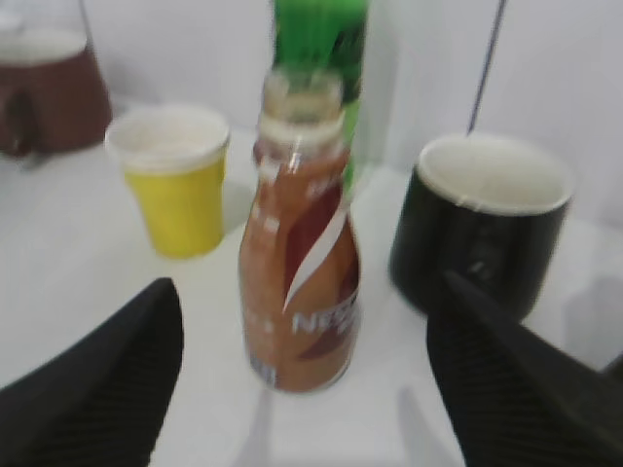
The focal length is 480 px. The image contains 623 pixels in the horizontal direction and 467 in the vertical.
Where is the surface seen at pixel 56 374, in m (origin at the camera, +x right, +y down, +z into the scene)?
(-0.042, 0.026, 0.079)

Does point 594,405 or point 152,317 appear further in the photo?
point 152,317

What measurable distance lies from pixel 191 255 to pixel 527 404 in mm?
312

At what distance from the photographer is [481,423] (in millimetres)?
94

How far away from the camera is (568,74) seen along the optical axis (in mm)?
399

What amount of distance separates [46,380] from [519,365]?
0.077 meters

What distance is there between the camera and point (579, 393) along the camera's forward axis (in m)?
0.071

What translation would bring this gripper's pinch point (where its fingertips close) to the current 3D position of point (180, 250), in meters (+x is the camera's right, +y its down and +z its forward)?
(-0.098, 0.000, 0.235)

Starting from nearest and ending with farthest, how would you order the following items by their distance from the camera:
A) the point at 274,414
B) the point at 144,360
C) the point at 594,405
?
the point at 594,405 → the point at 144,360 → the point at 274,414

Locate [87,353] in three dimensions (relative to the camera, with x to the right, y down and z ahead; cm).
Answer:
(-4.0, 2.4, 8.5)

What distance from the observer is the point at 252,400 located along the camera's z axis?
0.865ft

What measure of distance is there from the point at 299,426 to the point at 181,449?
0.060 metres

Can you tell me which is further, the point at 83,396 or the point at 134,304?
the point at 134,304

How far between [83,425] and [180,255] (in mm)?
294

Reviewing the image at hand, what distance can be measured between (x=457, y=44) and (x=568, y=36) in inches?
3.39

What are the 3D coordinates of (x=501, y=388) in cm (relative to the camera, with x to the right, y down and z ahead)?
(3.3, 3.0, 8.4)

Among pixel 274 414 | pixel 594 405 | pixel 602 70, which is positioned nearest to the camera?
pixel 594 405

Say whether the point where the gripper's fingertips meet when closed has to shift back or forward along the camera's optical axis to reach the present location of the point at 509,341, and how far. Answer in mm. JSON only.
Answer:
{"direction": "back", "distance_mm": 34}

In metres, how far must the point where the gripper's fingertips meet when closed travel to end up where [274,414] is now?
0.158

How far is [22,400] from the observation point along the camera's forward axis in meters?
0.071

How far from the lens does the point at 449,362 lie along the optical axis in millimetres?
110

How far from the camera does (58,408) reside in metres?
0.069

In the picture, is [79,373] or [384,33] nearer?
[79,373]

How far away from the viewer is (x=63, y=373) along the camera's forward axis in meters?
0.079

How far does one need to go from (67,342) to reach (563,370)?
299mm

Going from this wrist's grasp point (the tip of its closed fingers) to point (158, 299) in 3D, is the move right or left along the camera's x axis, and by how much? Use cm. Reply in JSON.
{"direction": "left", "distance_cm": 3.3}

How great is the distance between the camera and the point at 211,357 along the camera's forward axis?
0.941 feet
